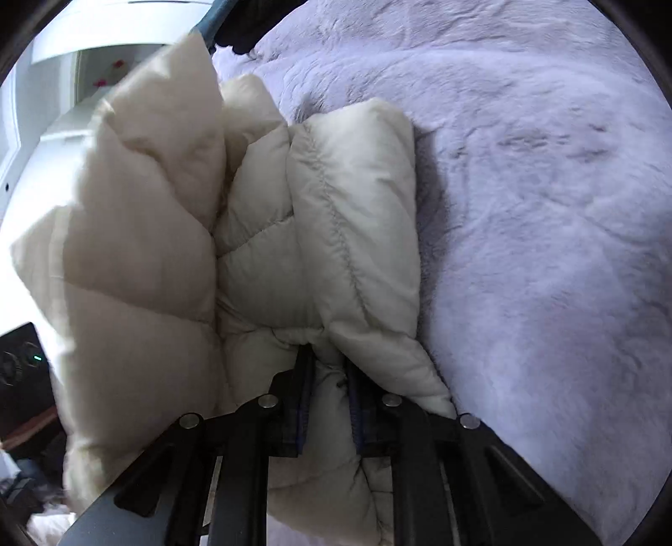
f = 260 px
[INFO] the jacket located at [349, 235] z distance from camera: 7.9 centimeters.
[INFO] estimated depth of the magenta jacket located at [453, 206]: No magenta jacket in this image.
[INFO] estimated depth of the spot at pixel [488, 229]: 7.2 centimeters.
